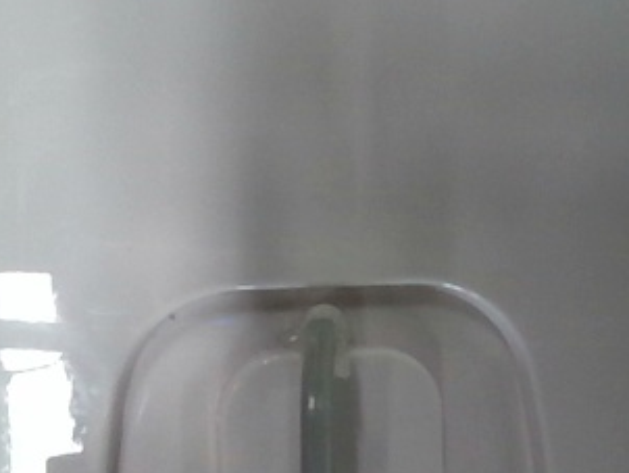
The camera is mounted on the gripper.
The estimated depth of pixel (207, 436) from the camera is 22 cm.
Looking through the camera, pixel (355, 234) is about 23 cm away.
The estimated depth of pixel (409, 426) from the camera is 23 cm.
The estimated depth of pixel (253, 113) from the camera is 23 cm.
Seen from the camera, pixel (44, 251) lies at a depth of 22 cm.
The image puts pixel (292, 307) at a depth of 23 cm.
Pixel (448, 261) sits 23 cm from the camera.
